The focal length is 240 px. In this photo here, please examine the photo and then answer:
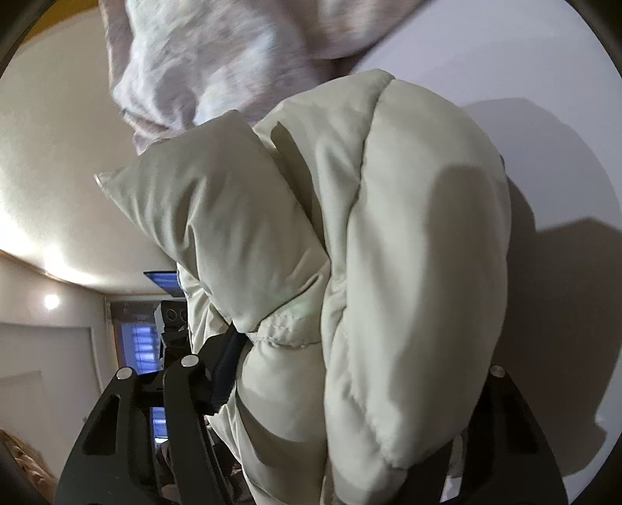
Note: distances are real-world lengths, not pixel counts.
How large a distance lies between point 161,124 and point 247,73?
0.723 ft

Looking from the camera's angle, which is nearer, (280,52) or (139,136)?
(280,52)

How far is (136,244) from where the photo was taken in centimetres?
120.8

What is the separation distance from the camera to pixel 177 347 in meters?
0.221

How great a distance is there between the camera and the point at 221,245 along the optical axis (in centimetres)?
8.1

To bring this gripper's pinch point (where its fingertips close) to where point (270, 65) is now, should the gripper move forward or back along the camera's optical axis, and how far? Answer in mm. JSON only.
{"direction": "forward", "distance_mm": 44}

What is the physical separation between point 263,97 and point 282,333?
0.243m

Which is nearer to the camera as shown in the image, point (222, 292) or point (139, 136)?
point (222, 292)

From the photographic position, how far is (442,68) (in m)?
0.107

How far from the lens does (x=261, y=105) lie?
0.750 feet

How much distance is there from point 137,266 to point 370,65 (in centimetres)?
182.1

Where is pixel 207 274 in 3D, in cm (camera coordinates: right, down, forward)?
(-3.9, 0.8, 8.5)

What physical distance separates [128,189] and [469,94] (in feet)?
0.617

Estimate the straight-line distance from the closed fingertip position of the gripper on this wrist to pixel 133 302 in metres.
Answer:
2.580

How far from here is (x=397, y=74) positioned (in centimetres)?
14.5

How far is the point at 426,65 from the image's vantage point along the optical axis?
0.386ft

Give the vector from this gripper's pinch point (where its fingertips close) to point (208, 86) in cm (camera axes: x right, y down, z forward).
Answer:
(-12.4, -23.7, 8.9)

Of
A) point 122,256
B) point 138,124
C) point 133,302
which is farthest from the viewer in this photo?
point 133,302

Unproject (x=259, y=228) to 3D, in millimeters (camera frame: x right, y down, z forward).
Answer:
(-17, -8, 81)

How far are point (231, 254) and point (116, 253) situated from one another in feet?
5.623

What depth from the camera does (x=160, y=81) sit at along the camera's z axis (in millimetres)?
189

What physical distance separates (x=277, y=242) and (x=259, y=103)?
0.222m

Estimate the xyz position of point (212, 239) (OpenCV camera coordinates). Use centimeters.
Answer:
(-3.5, -0.5, 8.1)

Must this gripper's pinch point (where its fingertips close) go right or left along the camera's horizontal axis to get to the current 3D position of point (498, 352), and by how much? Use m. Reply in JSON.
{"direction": "right", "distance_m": 0.101}

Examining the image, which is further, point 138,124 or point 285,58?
point 138,124

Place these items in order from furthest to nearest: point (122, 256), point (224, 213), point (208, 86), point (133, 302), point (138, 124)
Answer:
1. point (133, 302)
2. point (122, 256)
3. point (138, 124)
4. point (208, 86)
5. point (224, 213)

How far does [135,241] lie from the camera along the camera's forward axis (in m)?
1.180
